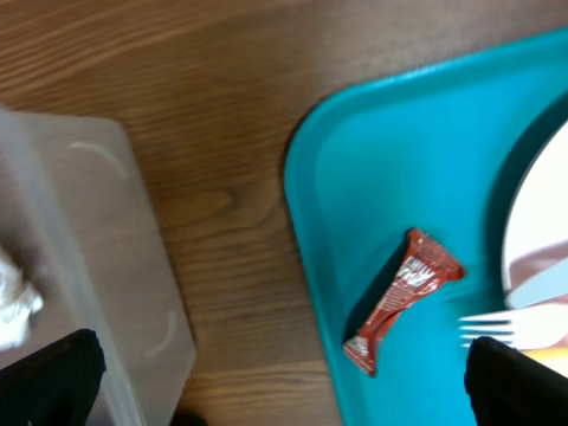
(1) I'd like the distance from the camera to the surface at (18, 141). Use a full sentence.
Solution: The depth of the surface at (18, 141) is 128 mm.
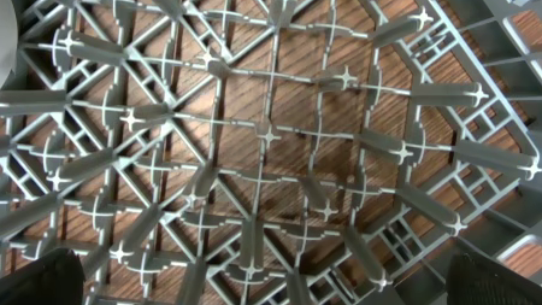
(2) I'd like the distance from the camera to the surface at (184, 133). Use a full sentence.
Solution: The depth of the surface at (184, 133) is 289 mm.
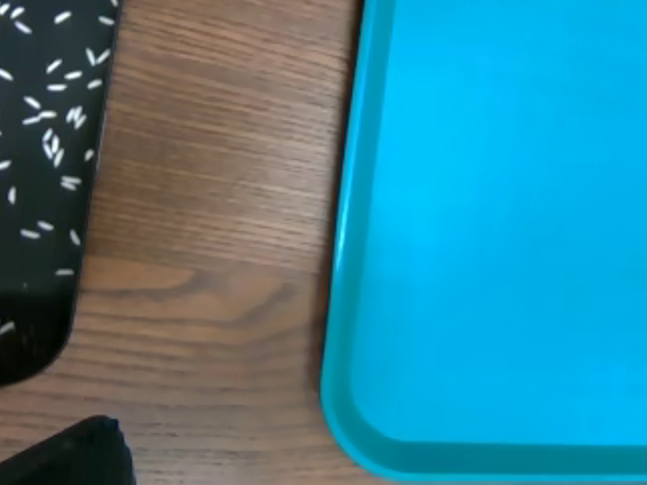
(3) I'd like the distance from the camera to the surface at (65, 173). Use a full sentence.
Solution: The depth of the surface at (65, 173) is 288 mm.
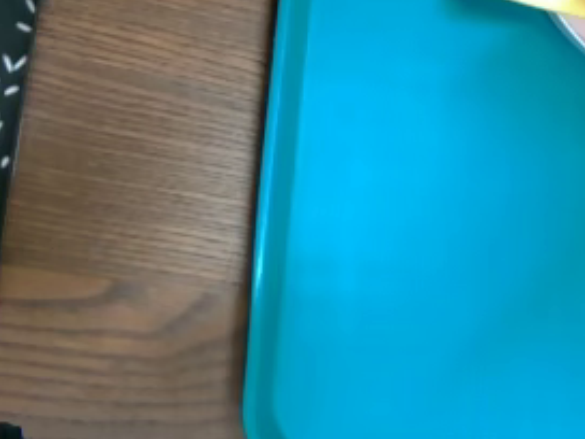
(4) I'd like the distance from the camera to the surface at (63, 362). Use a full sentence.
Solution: The depth of the surface at (63, 362) is 305 mm.
